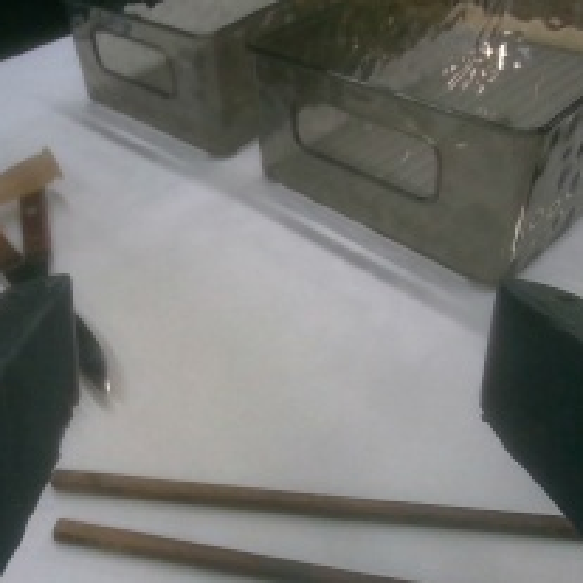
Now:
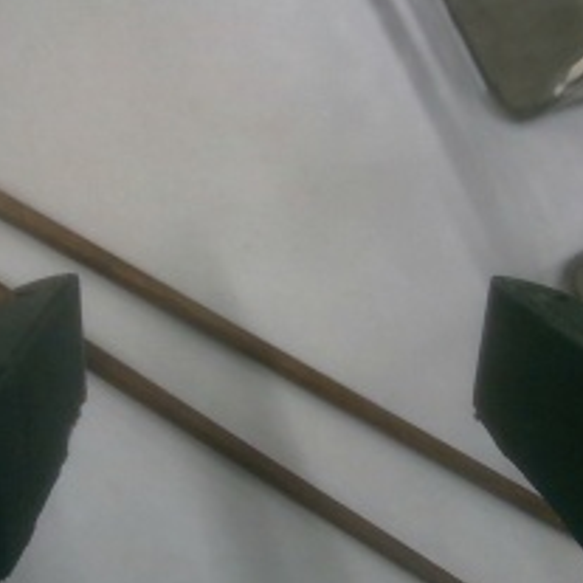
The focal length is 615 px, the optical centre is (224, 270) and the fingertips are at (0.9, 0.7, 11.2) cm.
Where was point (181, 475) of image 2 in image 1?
out of view
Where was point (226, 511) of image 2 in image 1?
out of view
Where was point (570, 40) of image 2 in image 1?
[497, 228]
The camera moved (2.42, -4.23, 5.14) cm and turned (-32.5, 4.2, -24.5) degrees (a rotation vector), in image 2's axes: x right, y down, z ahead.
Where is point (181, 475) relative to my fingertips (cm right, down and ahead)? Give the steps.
Match in image 1: out of view, so can't triangulate
Estimated depth ≈ 15.1 cm
Right of the camera = (x − centre x) × depth ÷ focal length = (181 − 224) × 15.1 ÷ 615 = -1.1 cm
Down from the camera = (y − centre y) × depth ÷ focal length = (475 − 270) × 15.1 ÷ 615 = 5.0 cm
From the fingertips = (right, down, depth) − fingertips = (-1.1, 5.0, 15.1) − (0.9, 0.7, 11.2) = (-2.0, 4.3, 3.9) cm
Between the fingers? no
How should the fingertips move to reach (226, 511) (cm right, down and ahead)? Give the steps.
Match in image 1: out of view, so can't triangulate
Estimated depth ≈ 15.1 cm
Right of the camera = (x − centre x) × depth ÷ focal length = (226 − 224) × 15.1 ÷ 615 = 0.0 cm
Down from the camera = (y − centre y) × depth ÷ focal length = (511 − 270) × 15.1 ÷ 615 = 5.9 cm
From the fingertips = (right, down, depth) − fingertips = (0.0, 5.9, 15.1) − (0.9, 0.7, 11.2) = (-0.9, 5.2, 3.9) cm
Between the fingers? no
